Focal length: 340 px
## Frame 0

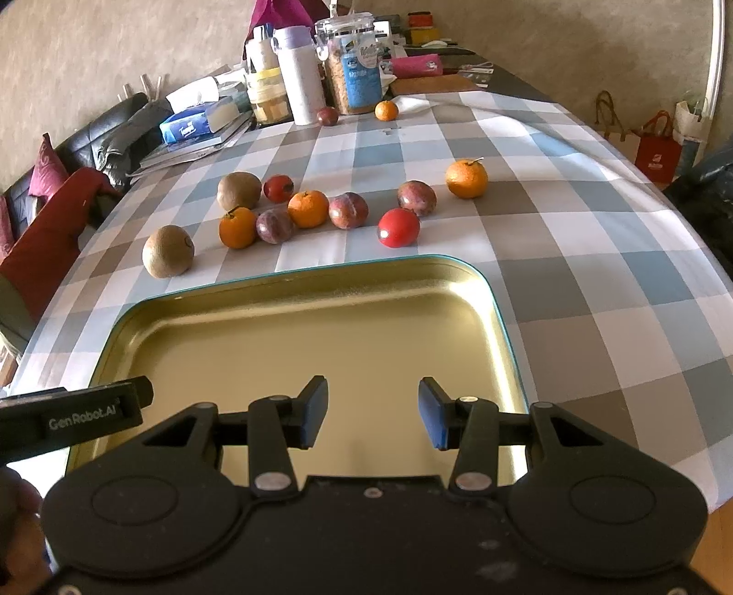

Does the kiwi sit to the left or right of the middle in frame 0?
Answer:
left
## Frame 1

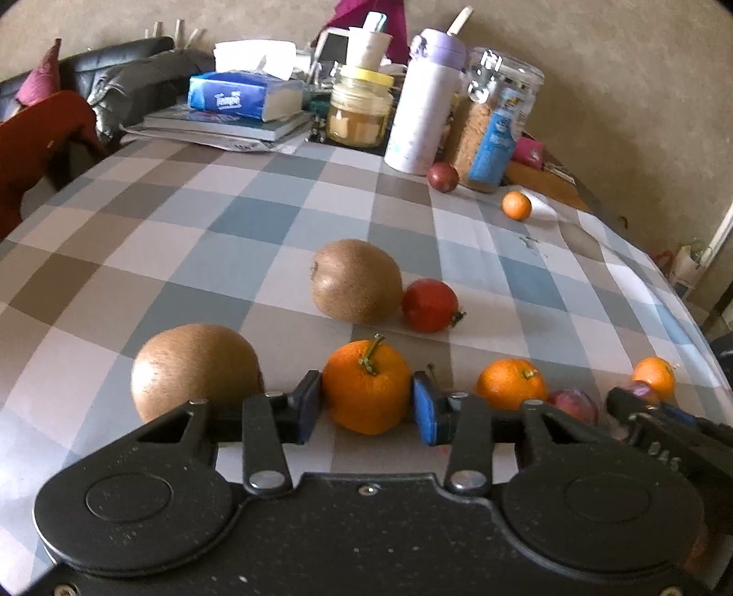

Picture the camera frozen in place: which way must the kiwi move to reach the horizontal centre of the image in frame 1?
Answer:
right
